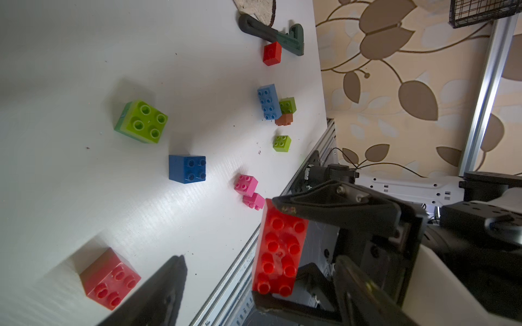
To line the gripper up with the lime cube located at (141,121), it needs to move 116 millimetres to the left.
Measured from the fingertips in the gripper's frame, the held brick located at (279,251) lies 15 millimetres to the right, 32 millimetres down and 33 millimetres forward.
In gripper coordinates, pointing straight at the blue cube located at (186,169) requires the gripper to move down.
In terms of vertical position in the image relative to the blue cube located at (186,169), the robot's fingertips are further down.
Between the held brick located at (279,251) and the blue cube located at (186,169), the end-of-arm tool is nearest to the held brick.
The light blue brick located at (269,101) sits 321 millimetres from the gripper's fingertips.
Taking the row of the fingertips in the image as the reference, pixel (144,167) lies above it.
